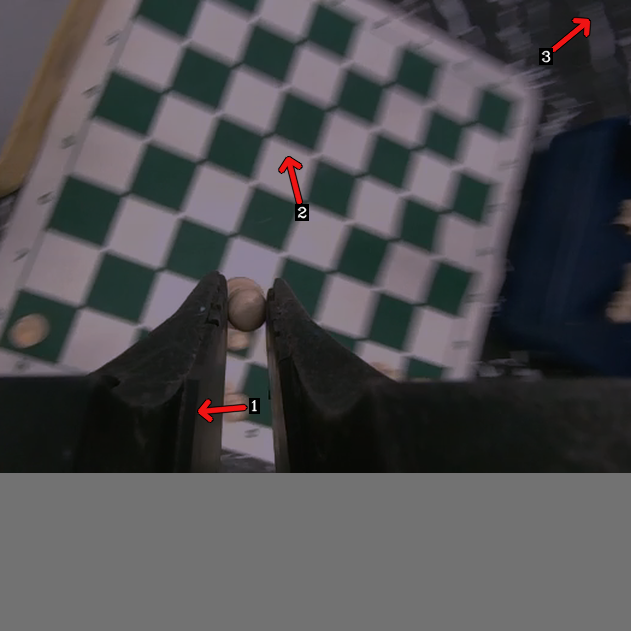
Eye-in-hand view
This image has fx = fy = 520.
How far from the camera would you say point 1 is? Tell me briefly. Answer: 3.1 inches or so.
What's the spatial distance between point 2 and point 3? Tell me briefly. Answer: roughly 12.2 inches
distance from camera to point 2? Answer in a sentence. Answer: It's roughly 14.0 inches from the lens.
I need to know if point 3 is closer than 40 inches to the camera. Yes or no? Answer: yes
